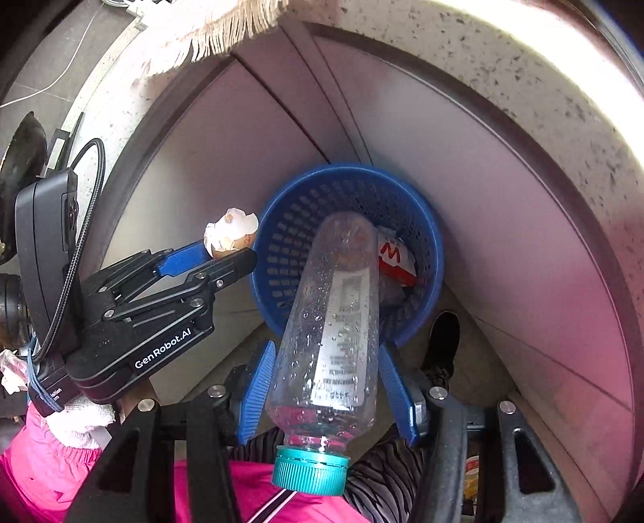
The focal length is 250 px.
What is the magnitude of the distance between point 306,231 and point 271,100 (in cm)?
22.8

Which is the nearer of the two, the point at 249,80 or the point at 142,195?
the point at 249,80

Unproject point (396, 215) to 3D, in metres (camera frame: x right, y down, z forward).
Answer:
(0.114, -0.101, 0.378)

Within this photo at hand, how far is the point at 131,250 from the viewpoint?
0.752ft

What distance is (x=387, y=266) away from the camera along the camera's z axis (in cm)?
43.4

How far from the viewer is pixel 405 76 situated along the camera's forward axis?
0.11 metres

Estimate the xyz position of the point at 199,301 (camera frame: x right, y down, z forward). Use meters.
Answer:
(-0.062, 0.011, 0.112)

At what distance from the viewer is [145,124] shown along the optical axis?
0.427 feet

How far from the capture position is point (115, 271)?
0.446 ft

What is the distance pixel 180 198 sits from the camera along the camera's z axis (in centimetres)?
23.5

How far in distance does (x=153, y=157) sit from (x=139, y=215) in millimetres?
71

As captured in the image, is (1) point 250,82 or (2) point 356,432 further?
(1) point 250,82

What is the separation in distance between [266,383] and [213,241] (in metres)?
0.11

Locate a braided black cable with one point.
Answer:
(91, 209)

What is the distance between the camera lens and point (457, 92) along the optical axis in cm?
8.6

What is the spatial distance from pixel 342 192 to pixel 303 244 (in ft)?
0.39

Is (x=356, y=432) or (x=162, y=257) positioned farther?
(x=162, y=257)

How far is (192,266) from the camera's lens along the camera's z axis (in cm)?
16.9
